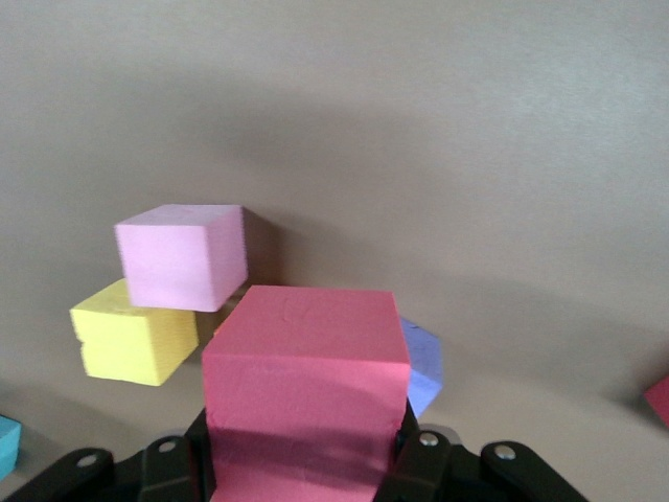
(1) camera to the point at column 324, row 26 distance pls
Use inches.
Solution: 9.9 in.
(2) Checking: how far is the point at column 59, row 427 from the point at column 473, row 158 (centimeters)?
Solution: 47.9 cm.
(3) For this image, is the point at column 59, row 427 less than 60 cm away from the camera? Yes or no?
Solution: Yes.
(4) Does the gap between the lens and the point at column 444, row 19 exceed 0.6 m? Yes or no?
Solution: No.
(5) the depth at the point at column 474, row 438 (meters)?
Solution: 0.331 m.
